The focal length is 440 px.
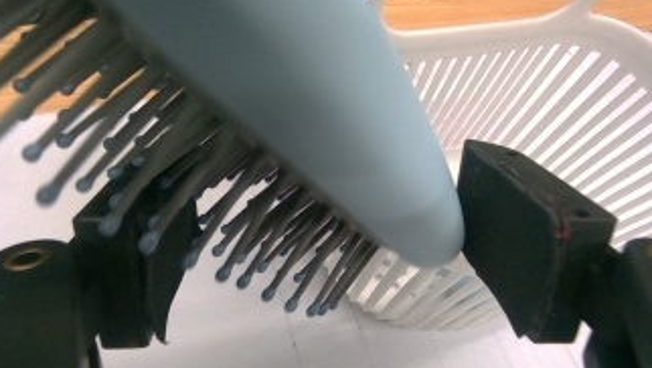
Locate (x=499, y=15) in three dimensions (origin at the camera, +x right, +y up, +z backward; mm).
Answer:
(139, 136, -366)

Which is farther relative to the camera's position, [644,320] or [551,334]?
[551,334]

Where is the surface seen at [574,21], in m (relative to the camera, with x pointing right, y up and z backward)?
(0.093, 0.062, -0.172)

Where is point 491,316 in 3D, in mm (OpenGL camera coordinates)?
(74, -60, -199)

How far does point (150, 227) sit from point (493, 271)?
7.2 centimetres

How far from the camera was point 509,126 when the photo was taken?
228 millimetres

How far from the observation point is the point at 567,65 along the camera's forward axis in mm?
191

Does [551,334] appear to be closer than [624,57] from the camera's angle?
Yes

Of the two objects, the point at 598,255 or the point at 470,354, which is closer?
the point at 598,255

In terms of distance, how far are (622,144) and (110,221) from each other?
0.198 meters

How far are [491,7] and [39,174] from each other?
0.349 meters

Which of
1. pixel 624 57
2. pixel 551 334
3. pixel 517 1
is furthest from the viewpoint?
pixel 517 1

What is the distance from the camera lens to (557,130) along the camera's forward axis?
0.213 meters

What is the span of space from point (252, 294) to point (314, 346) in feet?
0.119

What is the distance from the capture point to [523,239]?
3.46 inches

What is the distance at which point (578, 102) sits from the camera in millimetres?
200

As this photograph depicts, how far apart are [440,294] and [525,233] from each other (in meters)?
0.077

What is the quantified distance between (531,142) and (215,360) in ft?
0.600

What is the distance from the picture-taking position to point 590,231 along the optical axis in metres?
0.079

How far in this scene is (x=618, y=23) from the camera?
17.3cm

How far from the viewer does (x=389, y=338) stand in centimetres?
19.5

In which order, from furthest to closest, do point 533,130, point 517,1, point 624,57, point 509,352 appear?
1. point 517,1
2. point 533,130
3. point 509,352
4. point 624,57

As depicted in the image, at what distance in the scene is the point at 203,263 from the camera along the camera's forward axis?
20.0 cm
